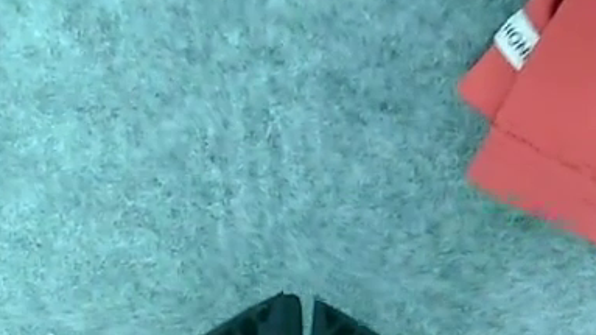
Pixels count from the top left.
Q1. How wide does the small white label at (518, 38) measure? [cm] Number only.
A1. 1.1

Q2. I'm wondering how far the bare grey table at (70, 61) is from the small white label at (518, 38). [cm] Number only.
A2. 13.3

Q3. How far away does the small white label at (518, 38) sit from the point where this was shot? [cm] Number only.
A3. 19.6

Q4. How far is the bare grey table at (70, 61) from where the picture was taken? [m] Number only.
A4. 0.214

